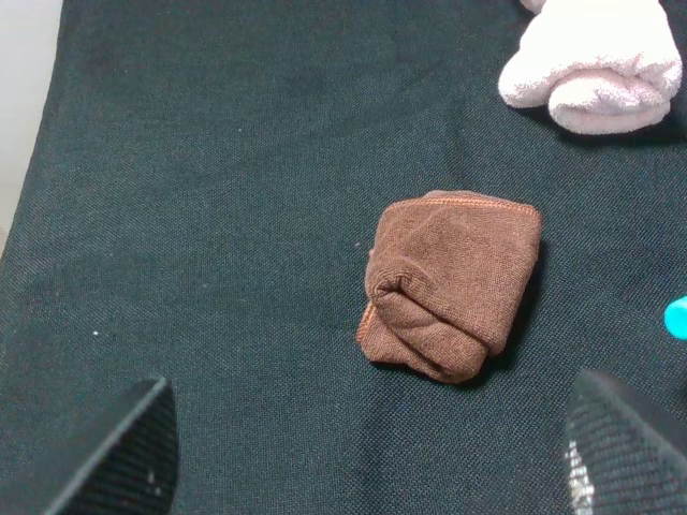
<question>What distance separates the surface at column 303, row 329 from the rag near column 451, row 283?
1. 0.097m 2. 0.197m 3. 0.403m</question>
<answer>1. 0.097m</answer>
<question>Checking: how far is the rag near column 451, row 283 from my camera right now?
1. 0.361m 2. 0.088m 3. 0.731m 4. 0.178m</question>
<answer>1. 0.361m</answer>
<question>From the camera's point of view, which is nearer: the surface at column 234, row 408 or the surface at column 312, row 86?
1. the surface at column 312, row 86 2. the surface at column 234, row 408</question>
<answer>2. the surface at column 234, row 408</answer>
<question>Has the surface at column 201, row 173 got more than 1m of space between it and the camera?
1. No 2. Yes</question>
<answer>1. No</answer>
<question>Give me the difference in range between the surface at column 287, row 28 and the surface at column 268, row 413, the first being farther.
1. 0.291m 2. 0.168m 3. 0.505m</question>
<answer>2. 0.168m</answer>
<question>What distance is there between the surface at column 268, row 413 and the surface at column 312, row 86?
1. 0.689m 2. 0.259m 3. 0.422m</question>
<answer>2. 0.259m</answer>
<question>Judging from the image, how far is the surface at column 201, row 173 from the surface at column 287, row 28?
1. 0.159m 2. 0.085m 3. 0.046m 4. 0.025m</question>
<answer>1. 0.159m</answer>
